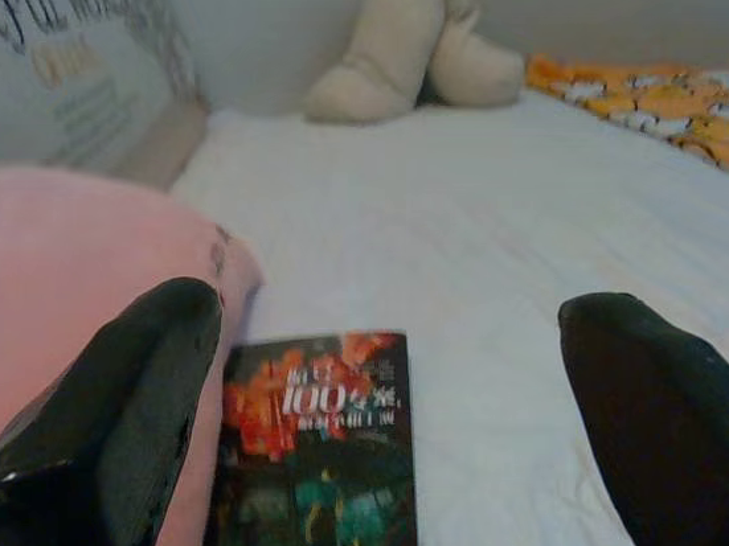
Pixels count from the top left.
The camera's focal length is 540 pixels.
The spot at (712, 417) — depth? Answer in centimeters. Roughly 6.5 cm from the viewpoint.
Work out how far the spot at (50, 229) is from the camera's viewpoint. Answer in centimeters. It's about 32.9 cm away.
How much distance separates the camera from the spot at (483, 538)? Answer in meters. The depth is 0.291 m.
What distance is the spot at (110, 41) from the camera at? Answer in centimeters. I'd estimate 79.0 cm.
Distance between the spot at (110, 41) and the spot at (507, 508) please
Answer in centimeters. ~82.7 cm
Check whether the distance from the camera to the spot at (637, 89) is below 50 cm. no
